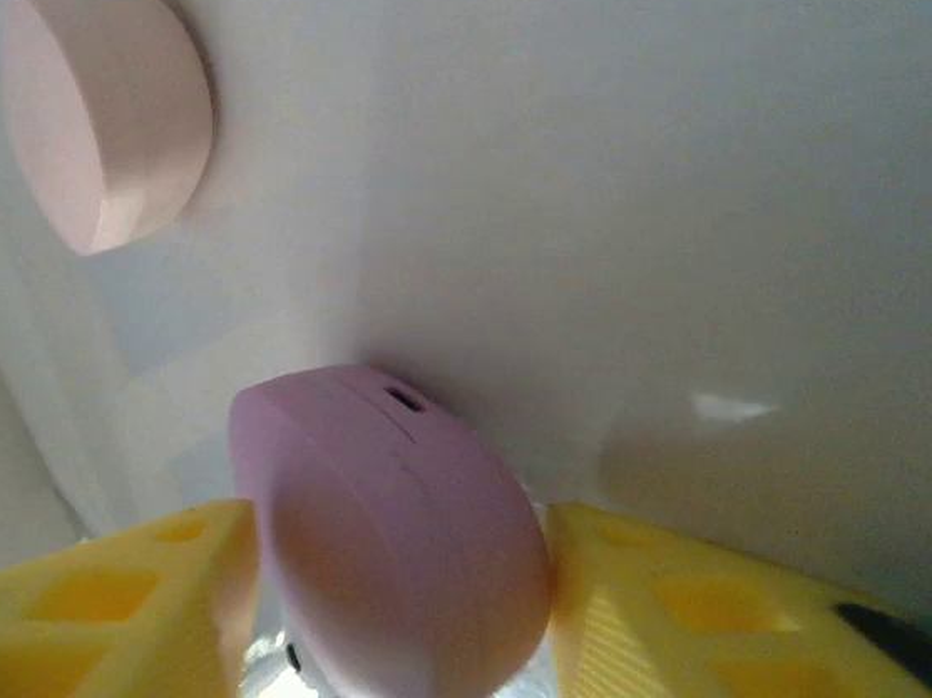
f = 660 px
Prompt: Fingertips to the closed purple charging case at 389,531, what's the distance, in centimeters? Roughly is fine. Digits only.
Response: 2

